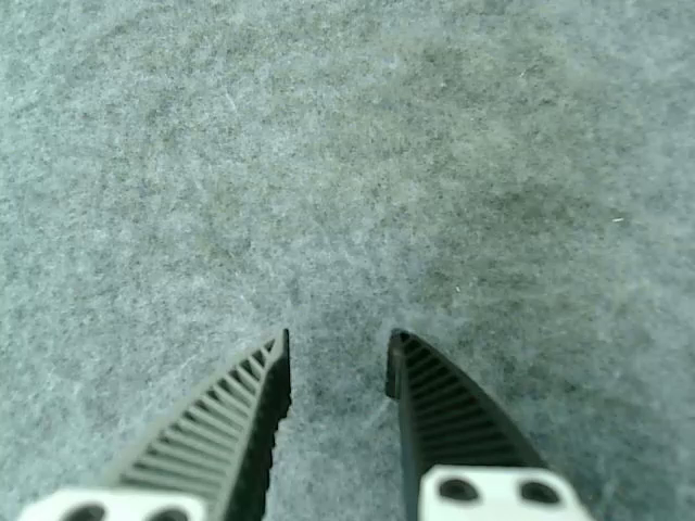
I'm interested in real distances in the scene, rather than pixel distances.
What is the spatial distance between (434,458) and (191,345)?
0.315 ft

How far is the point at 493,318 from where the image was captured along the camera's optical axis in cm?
14.8

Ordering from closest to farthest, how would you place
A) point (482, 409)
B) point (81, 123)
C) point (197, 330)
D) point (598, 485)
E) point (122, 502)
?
point (122, 502), point (482, 409), point (598, 485), point (197, 330), point (81, 123)

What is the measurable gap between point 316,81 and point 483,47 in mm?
60

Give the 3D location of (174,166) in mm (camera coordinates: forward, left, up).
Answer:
(175, 61, 34)

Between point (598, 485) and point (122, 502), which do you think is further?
point (598, 485)

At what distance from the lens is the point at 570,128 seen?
16.2 centimetres

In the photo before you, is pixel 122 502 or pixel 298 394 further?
pixel 298 394

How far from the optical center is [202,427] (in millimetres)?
93

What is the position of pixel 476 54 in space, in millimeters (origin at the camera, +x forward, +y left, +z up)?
(173, -46, 73)

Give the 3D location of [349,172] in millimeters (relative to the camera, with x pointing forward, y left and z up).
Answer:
(167, -1, 30)

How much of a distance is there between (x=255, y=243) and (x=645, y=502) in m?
0.14

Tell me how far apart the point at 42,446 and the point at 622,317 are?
18.1 centimetres

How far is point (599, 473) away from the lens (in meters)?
0.13

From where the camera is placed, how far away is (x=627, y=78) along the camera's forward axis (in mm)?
165

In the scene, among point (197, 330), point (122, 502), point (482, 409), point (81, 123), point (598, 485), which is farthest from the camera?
point (81, 123)

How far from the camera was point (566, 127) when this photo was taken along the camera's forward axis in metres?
0.16

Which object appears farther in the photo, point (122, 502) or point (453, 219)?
point (453, 219)

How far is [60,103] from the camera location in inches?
7.39

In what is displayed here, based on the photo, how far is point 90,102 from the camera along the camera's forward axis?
0.610ft

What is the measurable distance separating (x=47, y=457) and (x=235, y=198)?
3.96 inches

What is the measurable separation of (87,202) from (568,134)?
0.17m

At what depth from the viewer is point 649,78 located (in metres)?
0.16
